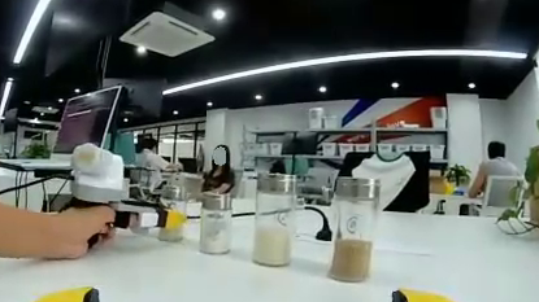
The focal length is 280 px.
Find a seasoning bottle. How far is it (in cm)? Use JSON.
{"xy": [275, 222], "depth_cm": 33.4}
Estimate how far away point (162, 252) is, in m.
0.37
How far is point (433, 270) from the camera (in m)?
0.29
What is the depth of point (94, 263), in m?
0.28
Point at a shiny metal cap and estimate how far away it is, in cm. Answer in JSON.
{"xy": [356, 189], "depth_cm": 28.4}
